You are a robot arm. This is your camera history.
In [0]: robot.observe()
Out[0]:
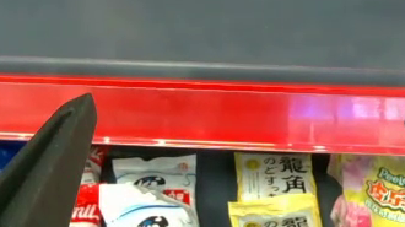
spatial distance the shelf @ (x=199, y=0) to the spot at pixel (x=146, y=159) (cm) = 35.6
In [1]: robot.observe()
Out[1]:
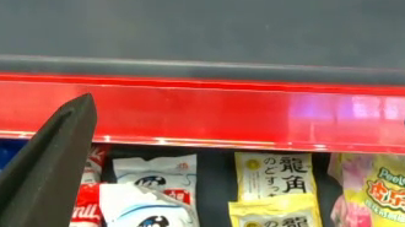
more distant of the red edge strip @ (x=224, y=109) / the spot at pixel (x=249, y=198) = spot at pixel (x=249, y=198)
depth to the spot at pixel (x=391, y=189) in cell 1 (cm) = 40.1
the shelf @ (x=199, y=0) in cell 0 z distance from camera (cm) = 24.7
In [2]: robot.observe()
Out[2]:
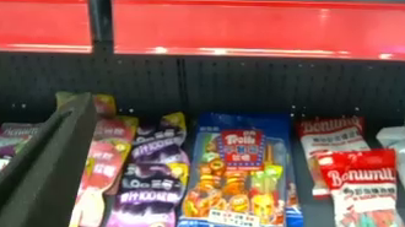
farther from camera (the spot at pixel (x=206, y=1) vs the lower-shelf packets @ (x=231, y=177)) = lower-shelf packets @ (x=231, y=177)
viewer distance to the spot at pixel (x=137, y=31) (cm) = 25.4
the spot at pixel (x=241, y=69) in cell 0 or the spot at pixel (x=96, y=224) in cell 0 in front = spot at pixel (x=241, y=69) in cell 0
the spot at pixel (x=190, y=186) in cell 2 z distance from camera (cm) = 51.7
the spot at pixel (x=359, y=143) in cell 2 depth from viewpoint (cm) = 56.0
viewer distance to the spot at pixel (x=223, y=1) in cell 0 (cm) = 24.5
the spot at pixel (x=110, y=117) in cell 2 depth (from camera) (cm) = 62.6
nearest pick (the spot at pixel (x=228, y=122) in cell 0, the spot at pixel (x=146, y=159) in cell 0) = spot at pixel (x=228, y=122) in cell 0
